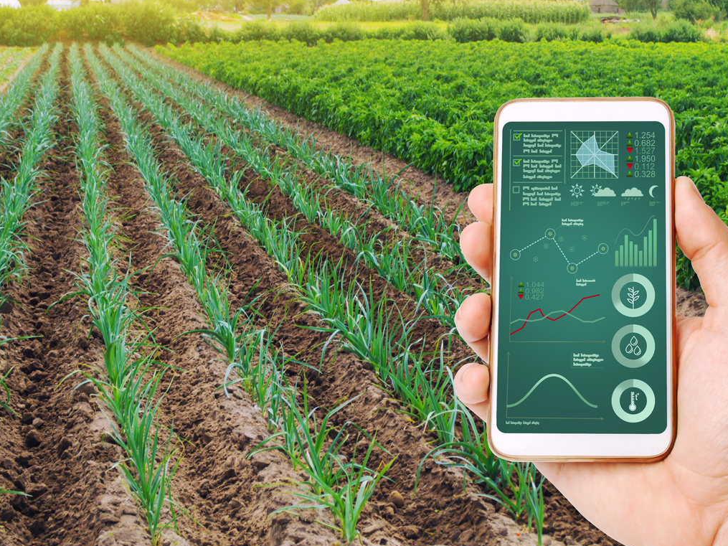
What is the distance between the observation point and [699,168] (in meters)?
5.91

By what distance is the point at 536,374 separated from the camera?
164 centimetres

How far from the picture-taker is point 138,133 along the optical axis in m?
8.88

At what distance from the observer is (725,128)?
23.8 feet

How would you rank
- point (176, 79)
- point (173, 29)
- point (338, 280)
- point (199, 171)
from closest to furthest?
point (338, 280) < point (199, 171) < point (176, 79) < point (173, 29)

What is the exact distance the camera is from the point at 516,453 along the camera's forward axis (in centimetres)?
159

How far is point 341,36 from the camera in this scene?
123 ft

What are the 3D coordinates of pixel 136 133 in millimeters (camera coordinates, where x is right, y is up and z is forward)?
(-3178, 1945, 8804)

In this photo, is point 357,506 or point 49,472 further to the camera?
point 49,472

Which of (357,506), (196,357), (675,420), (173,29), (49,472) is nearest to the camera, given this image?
(675,420)

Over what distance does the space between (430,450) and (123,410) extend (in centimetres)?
143

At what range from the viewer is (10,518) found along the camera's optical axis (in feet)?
8.58

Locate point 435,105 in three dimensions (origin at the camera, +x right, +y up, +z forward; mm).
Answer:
(1119, 2636, 9783)

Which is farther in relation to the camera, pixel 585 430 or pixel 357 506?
pixel 357 506

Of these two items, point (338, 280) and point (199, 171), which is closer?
point (338, 280)

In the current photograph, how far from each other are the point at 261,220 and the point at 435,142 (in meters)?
2.91

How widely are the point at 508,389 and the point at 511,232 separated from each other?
0.42m

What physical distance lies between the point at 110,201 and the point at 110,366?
439cm

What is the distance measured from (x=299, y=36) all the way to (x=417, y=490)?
37.8m

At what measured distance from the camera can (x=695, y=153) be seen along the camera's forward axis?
20.5 ft

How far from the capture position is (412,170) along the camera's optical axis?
8.08 m

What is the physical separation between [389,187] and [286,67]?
12.8 metres

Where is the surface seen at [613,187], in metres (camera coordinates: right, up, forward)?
(0.67, 0.23, 1.66)
